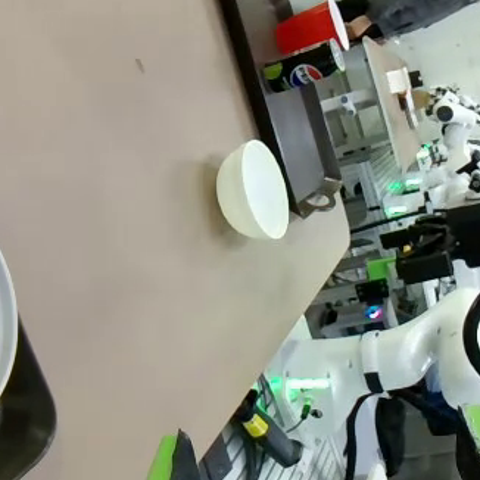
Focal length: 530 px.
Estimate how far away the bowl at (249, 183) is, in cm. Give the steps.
Physical size ≈ 10.5 cm
Edges: (237, 148), (267, 239)
Size in the image = √((267 - 237)² + (239 - 148)²) = 96 px
Depth = focal length × physical size / size in the image = 530 × 10.5 / 96 = 58.0 cm
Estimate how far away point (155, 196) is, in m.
0.507
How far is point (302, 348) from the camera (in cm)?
103.8
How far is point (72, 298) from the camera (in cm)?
37.7
